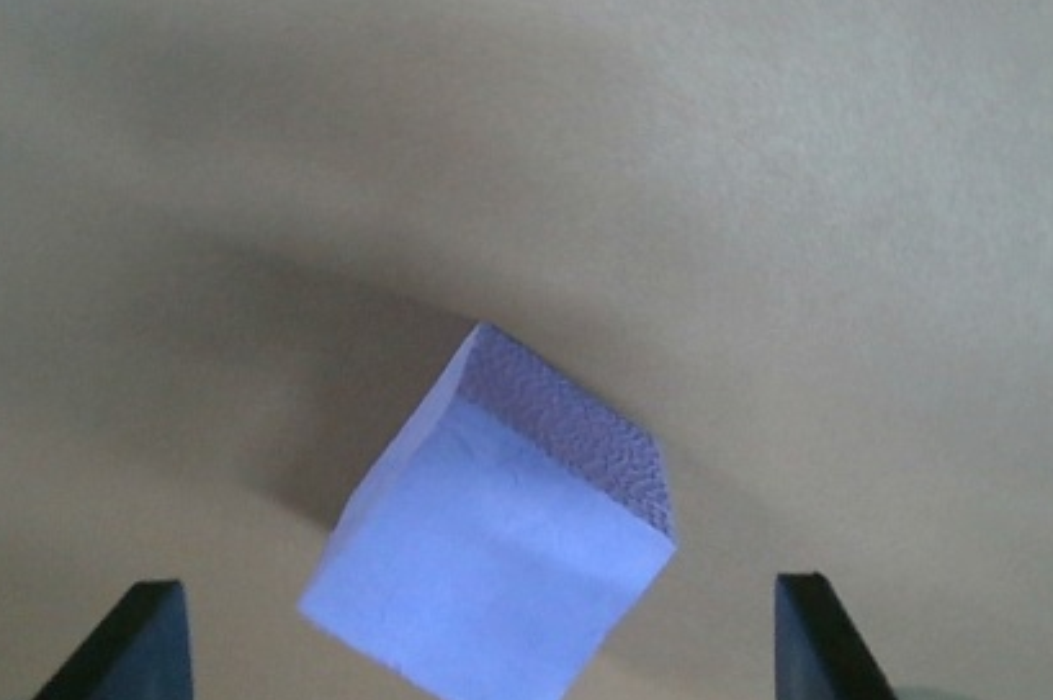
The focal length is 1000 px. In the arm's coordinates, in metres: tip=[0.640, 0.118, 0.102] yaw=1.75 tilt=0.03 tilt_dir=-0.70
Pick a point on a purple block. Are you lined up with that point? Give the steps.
Purple block: pixel (505, 528)
Spot straight below the gripper: (501, 478)
Gap right in the picture ~ 0.001 m
Gap up in the picture ~ -0.011 m
Picture right, in the arm's axes = (cos(yaw), sin(yaw)) = (cos(1.75), sin(1.75)) = (-0.178, 0.984)
Picture up, in the arm's axes = (-sin(yaw), cos(yaw)) = (-0.984, -0.178)
Move = gap right * picture right + gap up * picture up = 0.001 * (-0.178, 0.984) + (-0.011) * (-0.984, -0.178) = (0.011, 0.003) m
New position = tip + move = (0.640, 0.118) + (0.011, 0.003) = (0.651, 0.121) m
Length of the move = sqrt(0.011**2 + 0.003**2) = 0.011 m
Lined up (within 0.02 m)? 0.011 < 0.02, so yes
